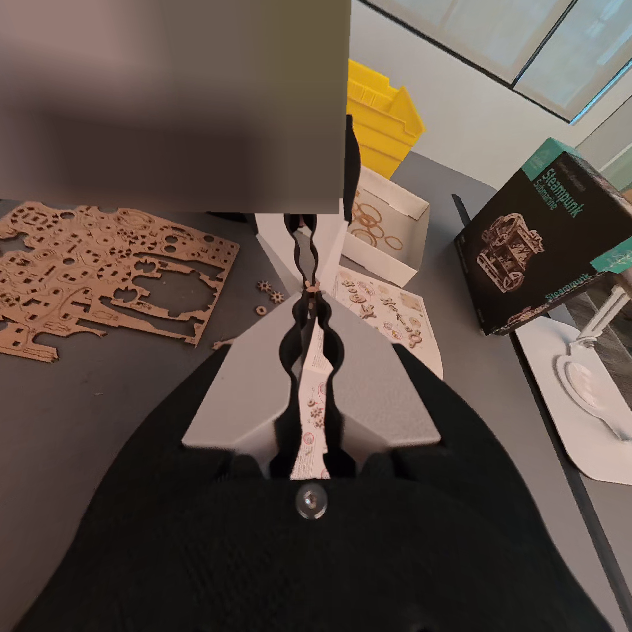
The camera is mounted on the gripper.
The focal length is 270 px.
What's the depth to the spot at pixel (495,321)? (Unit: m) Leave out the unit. 0.338
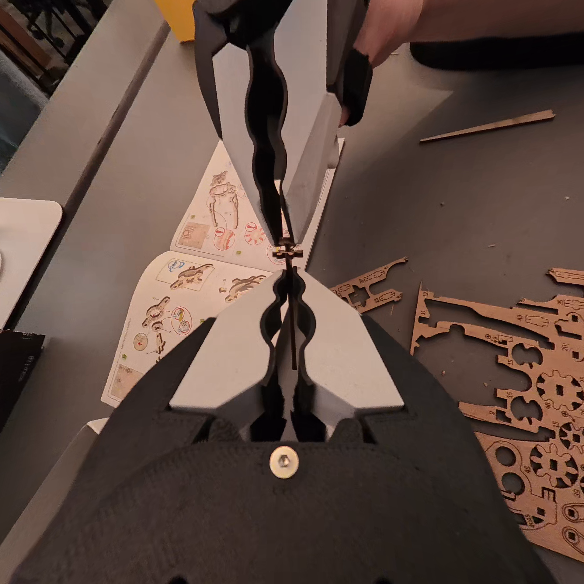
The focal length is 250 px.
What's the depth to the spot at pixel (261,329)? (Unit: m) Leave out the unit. 0.089
